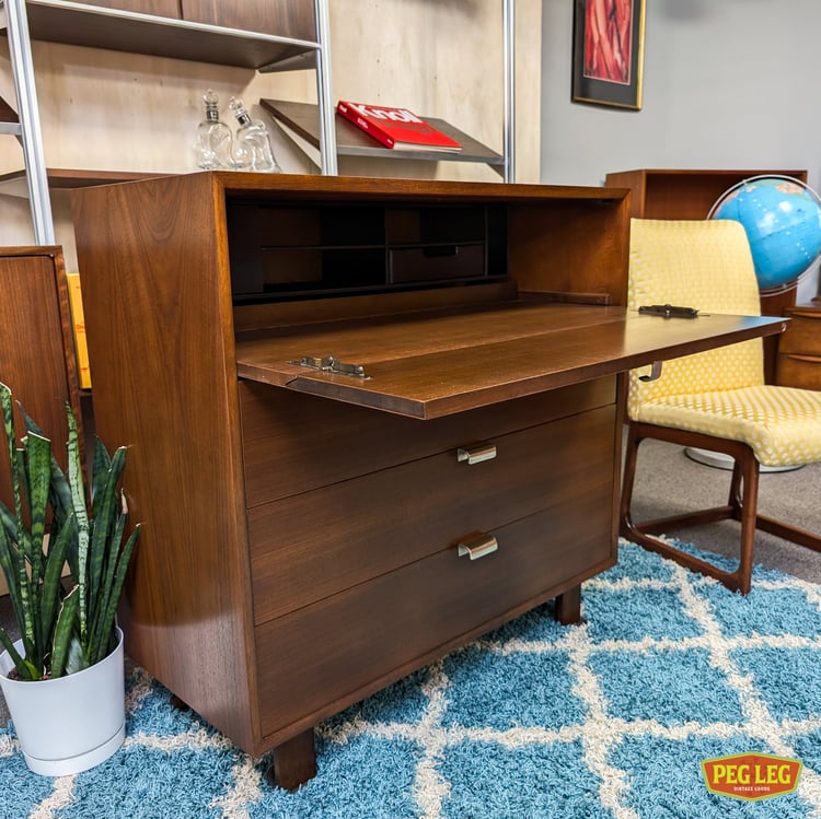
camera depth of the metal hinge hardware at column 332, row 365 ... 1.7 m
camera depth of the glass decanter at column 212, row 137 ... 2.7 m
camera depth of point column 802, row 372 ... 3.9 m
